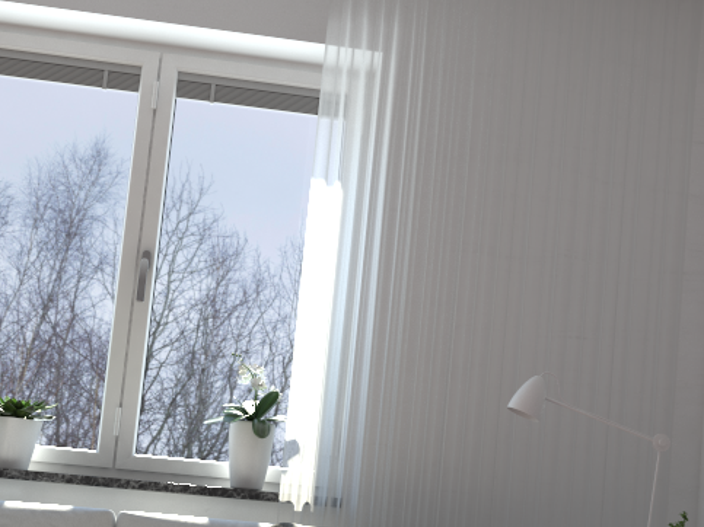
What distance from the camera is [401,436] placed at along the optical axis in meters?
4.14

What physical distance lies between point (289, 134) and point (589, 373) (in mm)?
1352

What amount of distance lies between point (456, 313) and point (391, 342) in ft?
0.80

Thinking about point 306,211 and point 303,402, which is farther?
point 306,211

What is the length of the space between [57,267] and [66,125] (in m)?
0.49

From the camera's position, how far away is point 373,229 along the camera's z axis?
13.9 ft

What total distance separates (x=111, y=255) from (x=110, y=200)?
0.19m

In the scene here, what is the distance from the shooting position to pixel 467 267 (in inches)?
168

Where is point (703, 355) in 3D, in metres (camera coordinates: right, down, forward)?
(1.20, 0.32, 4.37)

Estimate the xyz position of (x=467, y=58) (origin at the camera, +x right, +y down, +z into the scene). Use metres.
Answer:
(0.39, -0.68, 4.37)

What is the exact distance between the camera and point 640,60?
175 inches

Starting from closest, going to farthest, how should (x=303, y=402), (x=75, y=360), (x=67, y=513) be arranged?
(x=67, y=513) < (x=303, y=402) < (x=75, y=360)

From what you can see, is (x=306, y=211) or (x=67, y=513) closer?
(x=67, y=513)

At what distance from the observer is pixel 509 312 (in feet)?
14.0

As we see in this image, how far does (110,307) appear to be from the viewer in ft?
14.6

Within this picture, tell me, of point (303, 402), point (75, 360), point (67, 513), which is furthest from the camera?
point (75, 360)

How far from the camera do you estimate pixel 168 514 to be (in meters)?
3.83

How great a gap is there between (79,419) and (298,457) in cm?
80

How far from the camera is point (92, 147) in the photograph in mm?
4541

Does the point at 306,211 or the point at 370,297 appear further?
the point at 306,211

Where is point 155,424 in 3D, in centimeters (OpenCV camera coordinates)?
(-67, 55, 440)

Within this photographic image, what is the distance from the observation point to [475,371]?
422 centimetres

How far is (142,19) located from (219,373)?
1211mm
